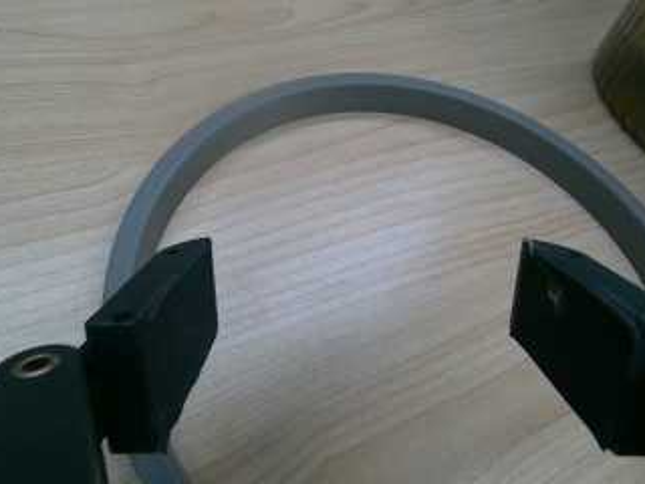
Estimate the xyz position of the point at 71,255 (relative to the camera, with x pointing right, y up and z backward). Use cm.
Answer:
(-8.2, -0.4, -14.2)

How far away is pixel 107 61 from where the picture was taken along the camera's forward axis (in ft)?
0.637

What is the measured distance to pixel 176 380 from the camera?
7.6 cm

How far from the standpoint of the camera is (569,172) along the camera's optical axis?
0.197m

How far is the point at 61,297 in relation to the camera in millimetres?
134

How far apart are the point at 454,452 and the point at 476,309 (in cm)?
5.0

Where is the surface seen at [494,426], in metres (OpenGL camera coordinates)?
(0.054, -0.058, -0.136)

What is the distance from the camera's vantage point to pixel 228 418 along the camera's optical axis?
0.123m

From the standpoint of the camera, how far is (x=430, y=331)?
0.491 feet

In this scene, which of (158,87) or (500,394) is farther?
(158,87)

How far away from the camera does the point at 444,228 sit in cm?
17.6

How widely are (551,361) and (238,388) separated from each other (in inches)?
3.30

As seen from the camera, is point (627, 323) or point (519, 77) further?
point (519, 77)

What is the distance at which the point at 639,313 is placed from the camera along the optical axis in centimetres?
6.7

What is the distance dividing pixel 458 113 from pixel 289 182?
0.301 ft

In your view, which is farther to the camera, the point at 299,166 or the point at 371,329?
the point at 299,166

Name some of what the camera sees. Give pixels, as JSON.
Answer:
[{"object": "grey ring", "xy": [377, 95]}]
